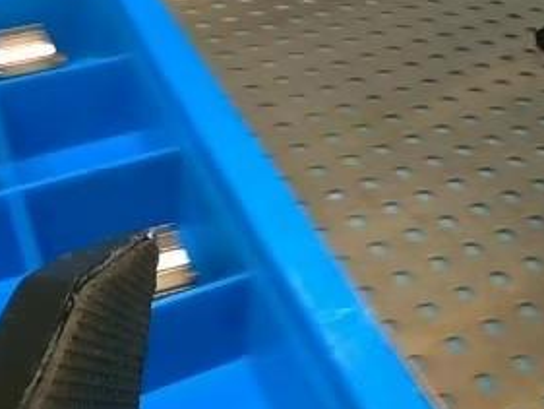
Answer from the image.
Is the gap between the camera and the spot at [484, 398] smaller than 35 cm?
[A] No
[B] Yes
B
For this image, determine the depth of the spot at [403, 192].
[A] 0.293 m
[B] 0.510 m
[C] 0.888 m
A
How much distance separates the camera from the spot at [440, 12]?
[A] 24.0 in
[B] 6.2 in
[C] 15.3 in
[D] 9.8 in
C
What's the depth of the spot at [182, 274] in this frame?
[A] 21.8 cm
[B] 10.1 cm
A
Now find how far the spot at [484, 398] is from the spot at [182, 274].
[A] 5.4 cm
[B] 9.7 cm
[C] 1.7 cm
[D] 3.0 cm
B
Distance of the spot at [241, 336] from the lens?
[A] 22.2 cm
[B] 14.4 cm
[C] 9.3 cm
A
